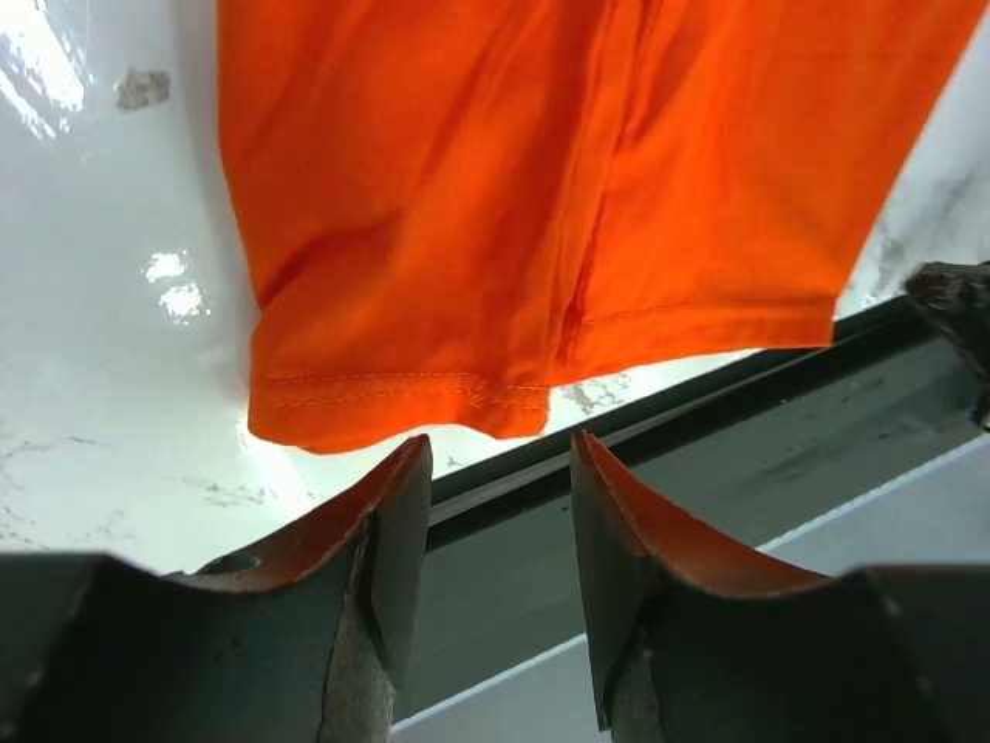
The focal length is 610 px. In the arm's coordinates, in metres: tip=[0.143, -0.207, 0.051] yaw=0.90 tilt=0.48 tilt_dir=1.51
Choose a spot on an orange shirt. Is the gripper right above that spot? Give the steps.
Orange shirt: pixel (503, 200)
Going straight down, the gripper lands at: (453, 379)
Offset right in the image: about 0.019 m
Offset up in the image: about 0.048 m
Image right, in the arm's axes = (cos(yaw), sin(yaw)) = (cos(0.90), sin(0.90)) = (0.622, 0.783)
Image up, in the arm's axes = (-sin(yaw), cos(yaw)) = (-0.783, 0.622)
Move = offset right * image right + offset up * image up = 0.019 * (0.622, 0.783) + 0.048 * (-0.783, 0.622) = (-0.026, 0.045) m
Goal = tip + move = (0.143, -0.207) + (-0.026, 0.045) = (0.117, -0.162) m
Distance to move = sqrt((-0.026)^2 + 0.045^2) = 0.052 m
Lined up (within 0.02 m)? 0.052 >= 0.02, so no
